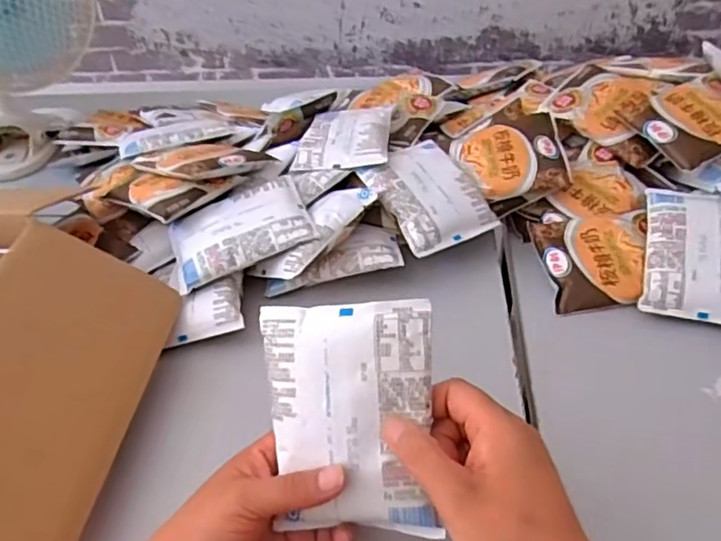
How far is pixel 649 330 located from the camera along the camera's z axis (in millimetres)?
513

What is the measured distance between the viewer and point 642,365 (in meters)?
0.49

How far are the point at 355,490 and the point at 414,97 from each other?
0.49m

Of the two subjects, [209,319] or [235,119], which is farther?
[235,119]

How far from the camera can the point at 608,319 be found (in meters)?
0.53

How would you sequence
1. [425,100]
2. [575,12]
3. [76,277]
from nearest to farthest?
[76,277]
[425,100]
[575,12]

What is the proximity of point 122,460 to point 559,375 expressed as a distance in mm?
340

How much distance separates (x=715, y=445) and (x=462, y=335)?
0.640 feet

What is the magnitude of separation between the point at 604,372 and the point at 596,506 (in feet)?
0.35

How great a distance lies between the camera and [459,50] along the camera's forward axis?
115.1 centimetres

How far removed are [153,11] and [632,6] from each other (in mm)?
868

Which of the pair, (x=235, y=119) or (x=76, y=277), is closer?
(x=76, y=277)

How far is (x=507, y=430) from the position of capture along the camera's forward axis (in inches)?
11.92

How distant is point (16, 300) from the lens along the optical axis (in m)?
0.42

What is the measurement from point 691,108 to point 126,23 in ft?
3.20

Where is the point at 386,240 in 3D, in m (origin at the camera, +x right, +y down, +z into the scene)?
(0.025, -0.029, 0.586)

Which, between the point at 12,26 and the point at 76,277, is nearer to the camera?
the point at 76,277

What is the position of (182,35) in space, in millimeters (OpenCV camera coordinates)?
(-337, -445, 1144)

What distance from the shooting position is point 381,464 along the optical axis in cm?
33.3

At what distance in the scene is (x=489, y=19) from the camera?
1.11m

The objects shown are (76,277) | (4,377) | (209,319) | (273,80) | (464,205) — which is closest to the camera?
(4,377)

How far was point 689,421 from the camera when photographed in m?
0.45

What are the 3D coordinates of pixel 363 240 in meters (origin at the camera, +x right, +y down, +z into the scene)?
(0.003, -0.029, 0.577)
